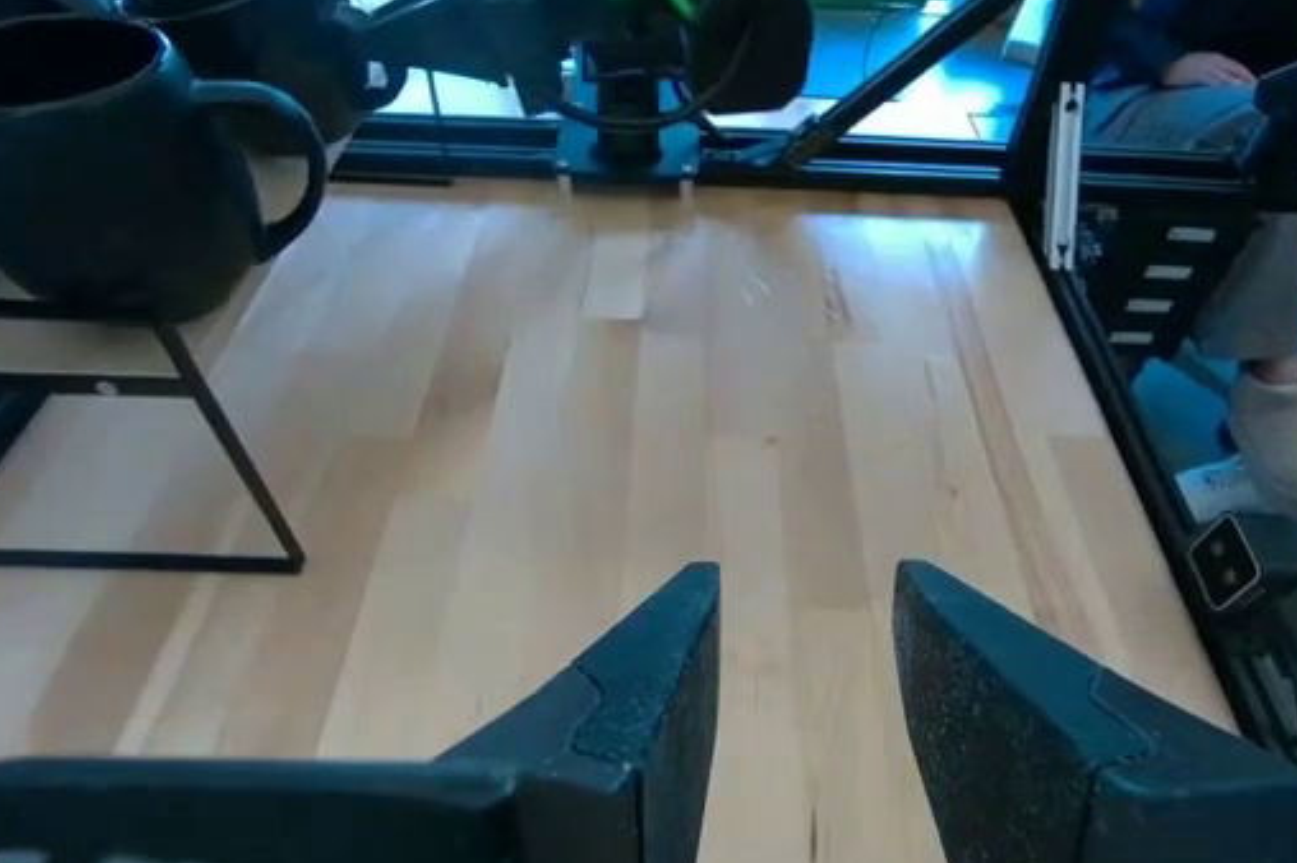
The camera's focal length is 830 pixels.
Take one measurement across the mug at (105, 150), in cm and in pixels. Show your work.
True size ≈ 11.8 cm
Edges: (34, 294), (163, 36)
Size in pixels = sqrt((163 - 34)^2 + (294 - 36)^2) = 288 px
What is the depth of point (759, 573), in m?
0.482
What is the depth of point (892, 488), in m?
0.532
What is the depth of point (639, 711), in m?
0.066
